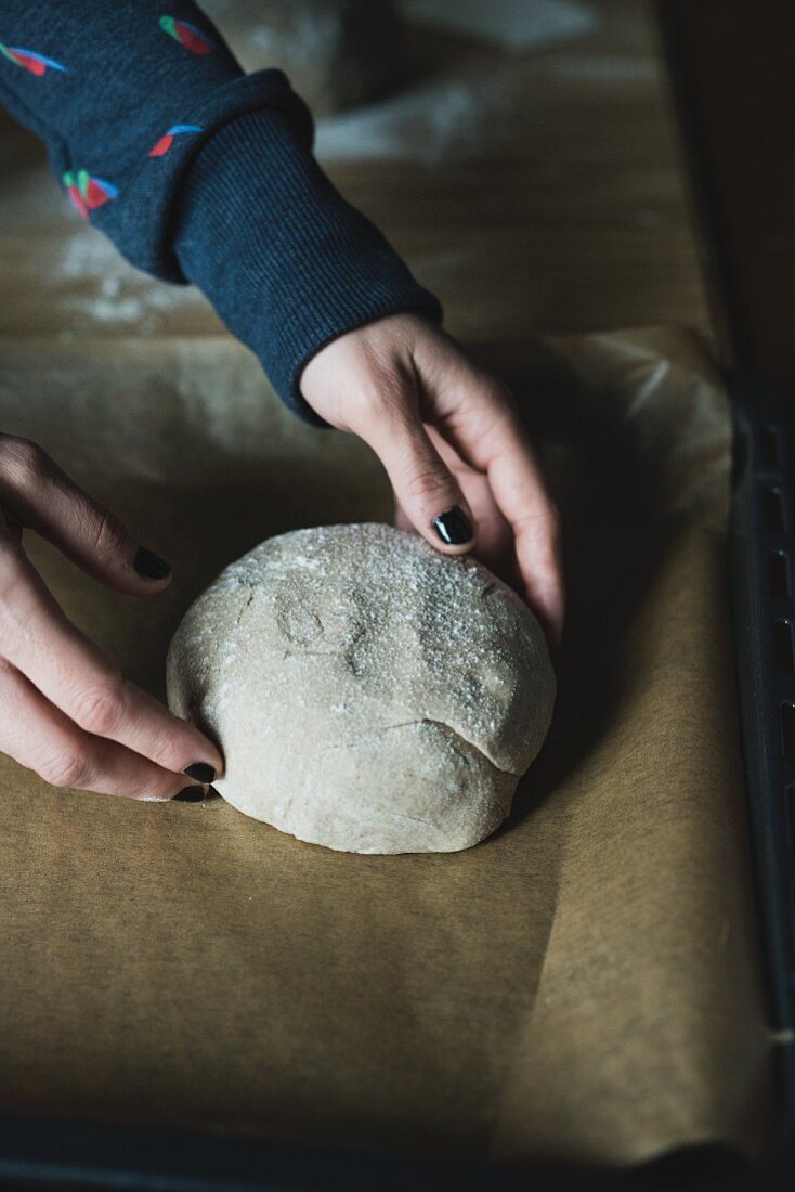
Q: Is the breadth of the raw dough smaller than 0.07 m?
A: no
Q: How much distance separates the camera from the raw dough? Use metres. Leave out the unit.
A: 0.642
